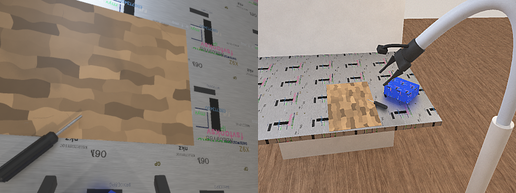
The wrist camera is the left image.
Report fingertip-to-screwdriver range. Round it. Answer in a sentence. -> From the fingertips, the distance to the screwdriver comes to 5 inches.
